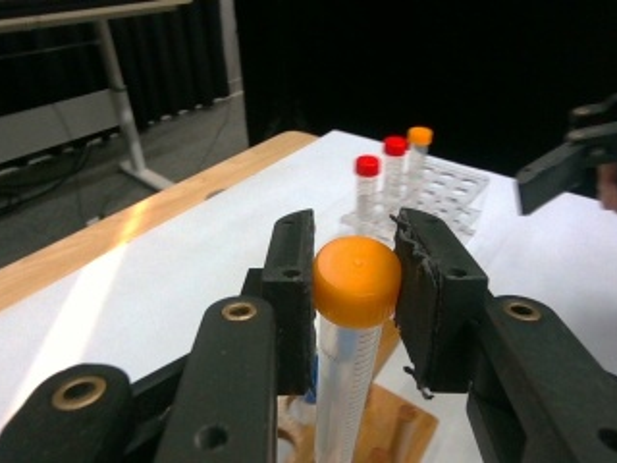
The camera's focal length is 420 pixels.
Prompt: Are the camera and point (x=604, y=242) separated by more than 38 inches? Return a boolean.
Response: False

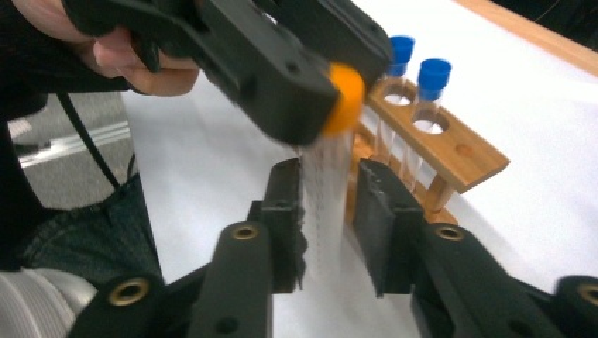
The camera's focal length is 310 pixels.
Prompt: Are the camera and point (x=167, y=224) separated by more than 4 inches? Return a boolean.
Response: True

